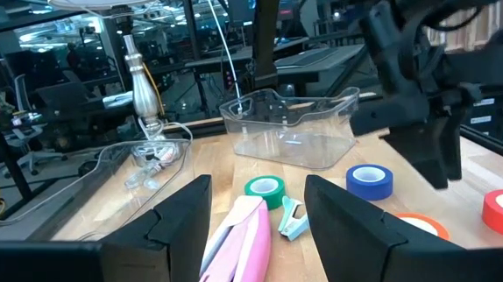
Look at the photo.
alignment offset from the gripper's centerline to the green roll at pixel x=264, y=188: 0.038m right / 0.163m down
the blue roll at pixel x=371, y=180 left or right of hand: Right
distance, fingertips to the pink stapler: 0.227m
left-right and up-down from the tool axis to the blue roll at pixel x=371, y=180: 0.185m right / 0.137m down
